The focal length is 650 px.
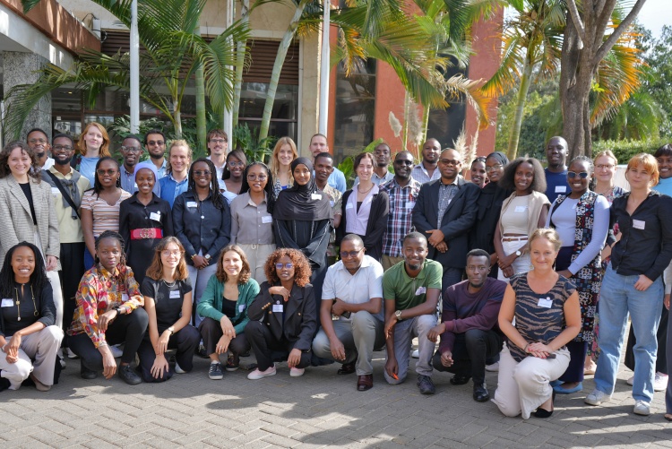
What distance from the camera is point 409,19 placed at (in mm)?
10266

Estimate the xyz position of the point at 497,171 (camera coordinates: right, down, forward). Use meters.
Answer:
(1.65, -0.54, 6.61)

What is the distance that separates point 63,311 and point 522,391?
435 centimetres

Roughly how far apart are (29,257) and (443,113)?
1276 cm

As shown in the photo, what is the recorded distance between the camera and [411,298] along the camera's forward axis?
584 cm

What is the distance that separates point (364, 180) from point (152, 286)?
2408mm

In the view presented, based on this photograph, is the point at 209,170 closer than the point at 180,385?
No

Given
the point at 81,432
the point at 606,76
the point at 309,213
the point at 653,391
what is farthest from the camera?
the point at 606,76

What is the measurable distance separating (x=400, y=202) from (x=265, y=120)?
5.38 meters

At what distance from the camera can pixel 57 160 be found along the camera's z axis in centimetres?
657

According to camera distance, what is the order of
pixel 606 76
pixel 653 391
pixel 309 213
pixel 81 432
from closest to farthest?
pixel 81 432, pixel 653 391, pixel 309 213, pixel 606 76

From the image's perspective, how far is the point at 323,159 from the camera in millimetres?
6875

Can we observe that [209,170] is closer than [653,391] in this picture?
No

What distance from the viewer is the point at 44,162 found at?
6.55m

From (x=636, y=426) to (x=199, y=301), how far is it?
3840mm

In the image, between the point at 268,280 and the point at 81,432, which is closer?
the point at 81,432

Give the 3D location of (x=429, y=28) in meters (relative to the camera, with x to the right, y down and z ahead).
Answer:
(1.59, -3.33, 11.01)

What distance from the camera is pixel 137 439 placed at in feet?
14.2

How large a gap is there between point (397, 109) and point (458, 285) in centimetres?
1090

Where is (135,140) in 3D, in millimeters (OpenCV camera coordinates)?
(-2201, -926, 7129)

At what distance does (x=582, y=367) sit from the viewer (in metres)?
5.52

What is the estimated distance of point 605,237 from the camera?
17.9 feet

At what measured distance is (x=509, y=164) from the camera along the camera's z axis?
620cm
